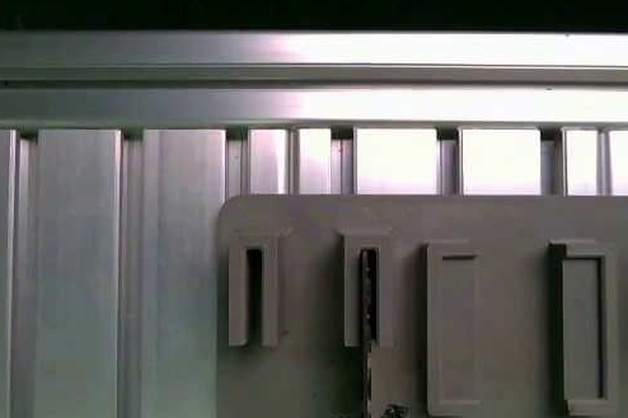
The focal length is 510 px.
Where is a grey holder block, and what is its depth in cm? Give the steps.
Location: (586, 318)
Edge pixels: (582, 241), (587, 415)
Size in pixels = sqrt((587 - 582)^2 + (415 - 241)^2) = 174 px
Real size: about 5.9 cm
Depth = focal length * real size / size in pixels = 510 * 5.9 / 174 = 17.3 cm
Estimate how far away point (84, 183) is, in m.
0.19
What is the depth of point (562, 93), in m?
0.19
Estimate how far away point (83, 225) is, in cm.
18.6
